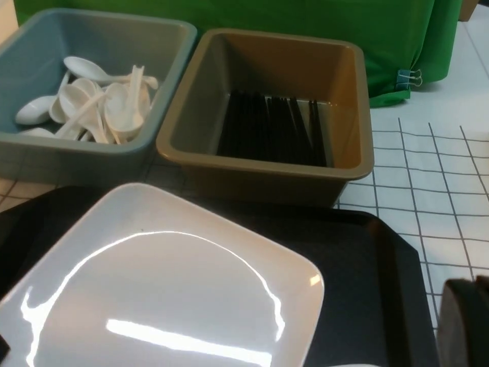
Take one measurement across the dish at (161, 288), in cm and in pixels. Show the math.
True span ≈ 26.7 cm
Edges: (26, 275), (321, 275)
Span in pixels = 321 − 26 = 295 px
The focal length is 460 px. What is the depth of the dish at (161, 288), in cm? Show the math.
Depth = focal length × true span / span in pixels = 460 × 26.7 / 295 = 41.6 cm
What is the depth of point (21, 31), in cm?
60.1
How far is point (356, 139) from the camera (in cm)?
54.1
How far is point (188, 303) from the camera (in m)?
0.431
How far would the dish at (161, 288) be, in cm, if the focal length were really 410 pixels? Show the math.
Depth = focal length × true span / span in pixels = 410 × 26.7 / 295 = 37.1 cm
